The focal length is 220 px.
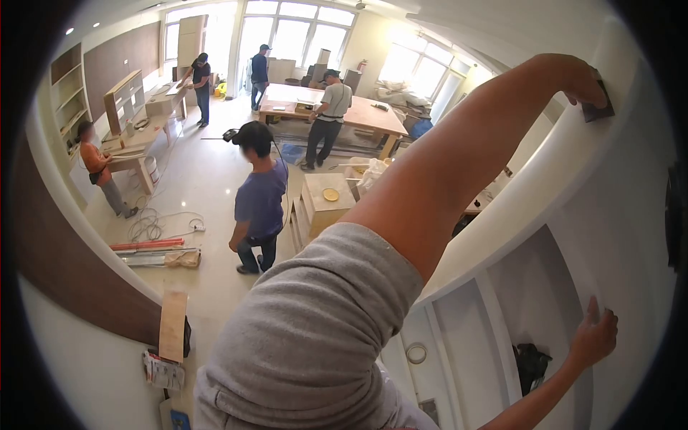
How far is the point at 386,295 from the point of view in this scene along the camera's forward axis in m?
0.14

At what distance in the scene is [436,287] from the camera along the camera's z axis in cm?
52.8

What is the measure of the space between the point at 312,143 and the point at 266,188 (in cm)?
205.6

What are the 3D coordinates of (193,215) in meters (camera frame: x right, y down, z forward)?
(-1.790, -0.014, 2.086)

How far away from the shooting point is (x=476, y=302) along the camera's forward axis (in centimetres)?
64.1

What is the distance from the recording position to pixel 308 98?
323.5 cm

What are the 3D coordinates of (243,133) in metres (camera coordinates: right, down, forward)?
(-0.561, -0.446, 1.023)

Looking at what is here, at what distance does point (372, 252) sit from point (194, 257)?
239.7cm

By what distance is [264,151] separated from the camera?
3.612 feet

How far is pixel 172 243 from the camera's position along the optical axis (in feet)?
6.12

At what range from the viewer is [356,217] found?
0.593 ft

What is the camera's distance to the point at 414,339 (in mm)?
810

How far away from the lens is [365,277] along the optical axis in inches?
5.63

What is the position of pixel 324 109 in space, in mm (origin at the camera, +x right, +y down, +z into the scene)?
(-304, -1367, 2539)
